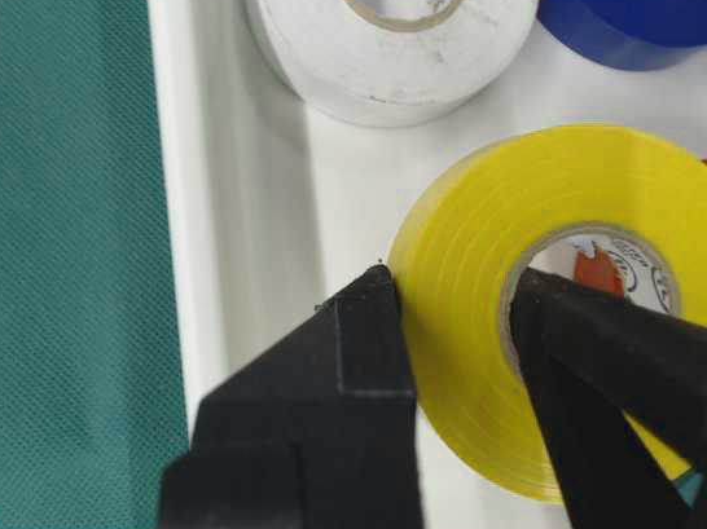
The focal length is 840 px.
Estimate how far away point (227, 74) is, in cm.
21.4
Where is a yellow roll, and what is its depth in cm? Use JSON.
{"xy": [506, 199], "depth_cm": 15.4}
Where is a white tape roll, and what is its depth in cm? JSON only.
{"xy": [374, 66], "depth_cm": 21.3}
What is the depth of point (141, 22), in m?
0.228
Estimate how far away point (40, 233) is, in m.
0.217
